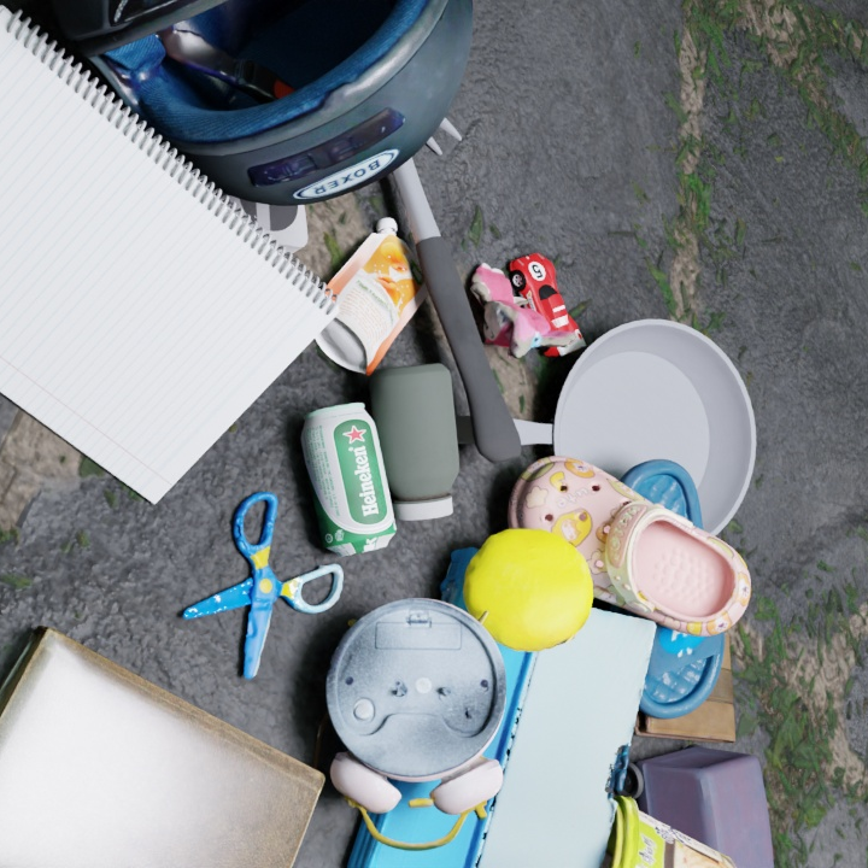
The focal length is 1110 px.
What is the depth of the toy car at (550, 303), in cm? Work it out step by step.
Edge pixels: (524, 255), (565, 355)
Actual size ≈ 9.2 cm
Size in pixels = √((565 − 524)² + (355 − 255)²) = 108 px
Depth = focal length × actual size ÷ size in pixels = 1110 × 9.2 ÷ 108 = 94.6 cm
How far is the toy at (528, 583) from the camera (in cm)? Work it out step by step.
Edge pixels: (463, 590), (593, 590)
Actual size ≈ 9.3 cm
Size in pixels = 593 − 463 = 130 px
Depth = focal length × actual size ÷ size in pixels = 1110 × 9.3 ÷ 130 = 79.4 cm
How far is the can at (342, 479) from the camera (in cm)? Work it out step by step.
Edge pixels: (332, 406), (364, 552)
Actual size ≈ 10.4 cm
Size in pixels = √((364 − 332)² + (552 − 406)²) = 149 px
Depth = focal length × actual size ÷ size in pixels = 1110 × 10.4 ÷ 149 = 77.5 cm
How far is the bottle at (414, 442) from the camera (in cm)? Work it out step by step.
Edge pixels: (408, 366), (426, 520)
Actual size ≈ 11.2 cm
Size in pixels = √((426 − 408)² + (520 − 366)²) = 155 px
Depth = focal length × actual size ÷ size in pixels = 1110 × 11.2 ÷ 155 = 80.2 cm
